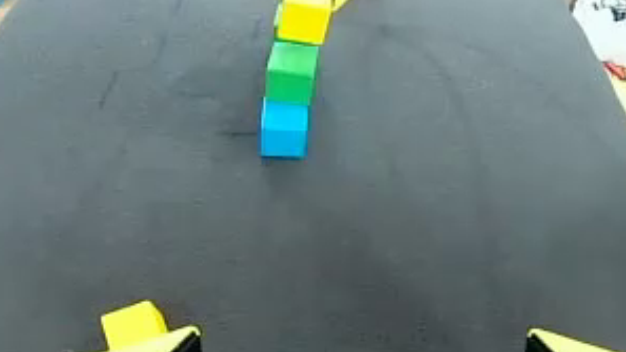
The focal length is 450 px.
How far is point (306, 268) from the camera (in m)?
0.267
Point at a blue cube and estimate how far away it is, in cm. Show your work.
Position in the image: (283, 121)
Opposite edges: (281, 156), (285, 103)
Size in pixels = √((285 − 281)² + (156 − 103)²) = 53 px
Physical size ≈ 3.6 cm
Distance = focal length × physical size / size in pixels = 450 × 3.6 / 53 = 30.6 cm
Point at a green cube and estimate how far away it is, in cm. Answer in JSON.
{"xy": [291, 68], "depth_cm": 27.7}
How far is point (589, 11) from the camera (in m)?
1.659
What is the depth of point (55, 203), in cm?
25.6
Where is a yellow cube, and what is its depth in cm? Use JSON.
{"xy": [306, 7], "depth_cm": 26.2}
